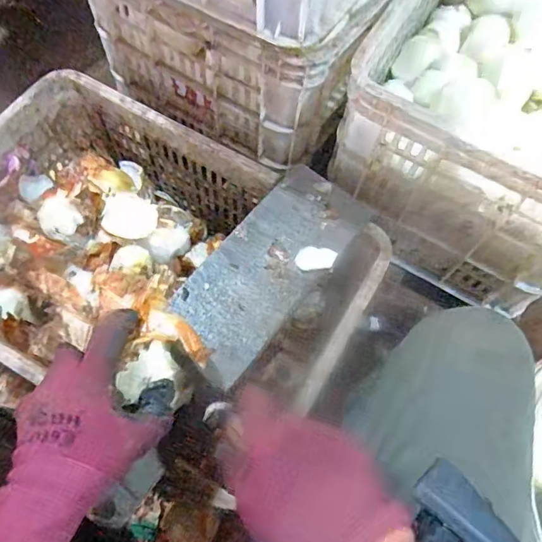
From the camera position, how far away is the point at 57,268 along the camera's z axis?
58.3 centimetres

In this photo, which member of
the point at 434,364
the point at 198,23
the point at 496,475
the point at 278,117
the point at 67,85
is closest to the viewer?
the point at 496,475

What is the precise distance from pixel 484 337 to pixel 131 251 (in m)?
0.424

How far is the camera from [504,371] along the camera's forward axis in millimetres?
351

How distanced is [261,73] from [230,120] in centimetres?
11.8

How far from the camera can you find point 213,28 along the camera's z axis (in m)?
0.503

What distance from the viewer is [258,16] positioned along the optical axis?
17.73 inches

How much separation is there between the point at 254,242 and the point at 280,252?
0.101 ft

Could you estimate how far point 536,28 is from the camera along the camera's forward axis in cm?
71.9

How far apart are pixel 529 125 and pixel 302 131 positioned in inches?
11.07

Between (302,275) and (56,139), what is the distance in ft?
1.464

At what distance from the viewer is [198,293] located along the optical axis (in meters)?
0.501

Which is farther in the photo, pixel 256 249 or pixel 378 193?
pixel 378 193

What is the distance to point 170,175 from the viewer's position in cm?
71.5

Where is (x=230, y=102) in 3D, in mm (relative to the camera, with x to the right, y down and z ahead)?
(-51, -215, 603)

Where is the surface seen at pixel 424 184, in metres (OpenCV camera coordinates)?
(0.182, -0.102, 0.561)

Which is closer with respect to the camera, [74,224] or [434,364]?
[434,364]

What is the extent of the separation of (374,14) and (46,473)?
0.531 meters

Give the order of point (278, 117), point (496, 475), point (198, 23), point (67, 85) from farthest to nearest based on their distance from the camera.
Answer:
point (67, 85)
point (278, 117)
point (198, 23)
point (496, 475)

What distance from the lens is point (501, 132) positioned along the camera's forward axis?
0.565m

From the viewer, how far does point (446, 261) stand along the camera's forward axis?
648mm

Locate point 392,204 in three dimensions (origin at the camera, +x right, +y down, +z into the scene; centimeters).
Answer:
(15.7, -8.5, 61.1)
